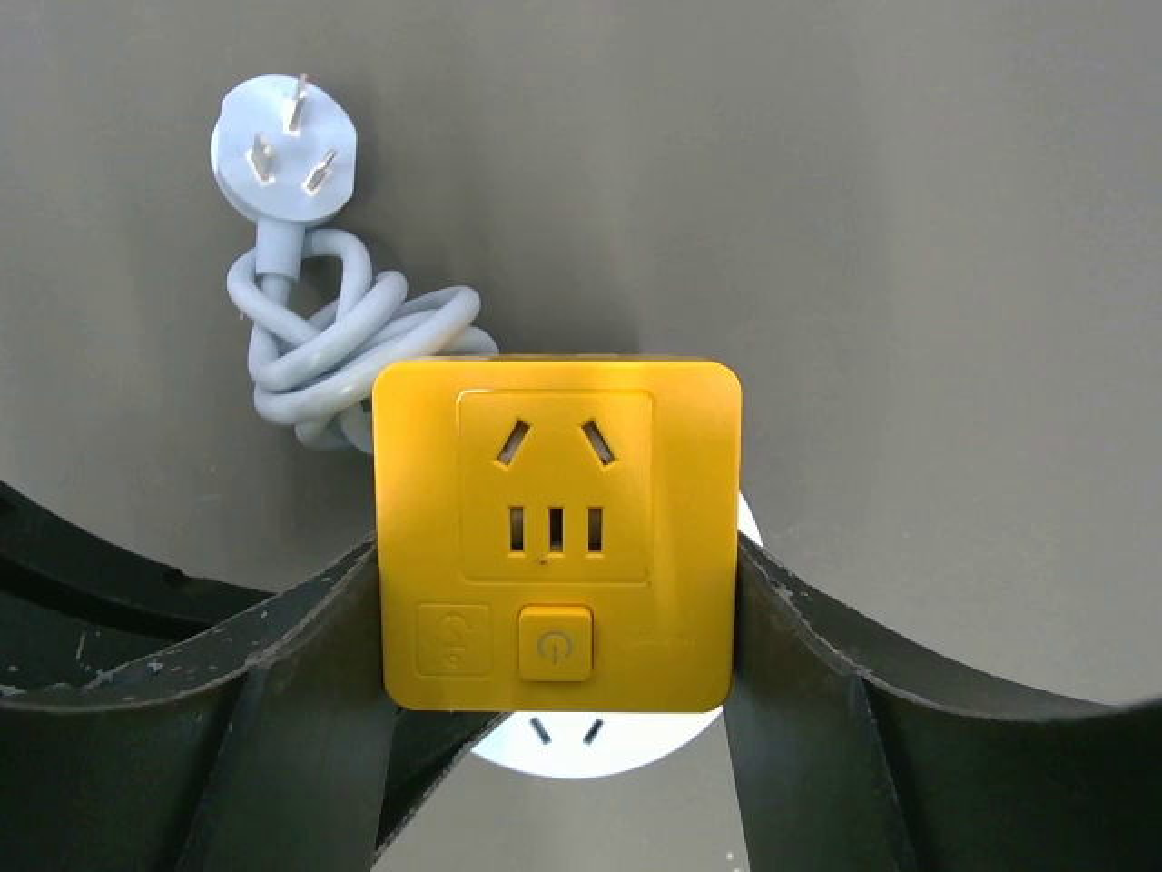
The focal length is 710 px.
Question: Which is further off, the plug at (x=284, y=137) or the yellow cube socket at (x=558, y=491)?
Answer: the plug

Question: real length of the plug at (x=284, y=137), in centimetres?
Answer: 5.3 cm

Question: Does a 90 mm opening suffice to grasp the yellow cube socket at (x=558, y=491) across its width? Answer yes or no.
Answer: yes

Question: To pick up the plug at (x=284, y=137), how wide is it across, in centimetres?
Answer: 3.4 cm

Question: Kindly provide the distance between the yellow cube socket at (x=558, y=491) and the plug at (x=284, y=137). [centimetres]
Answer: 13.3 cm

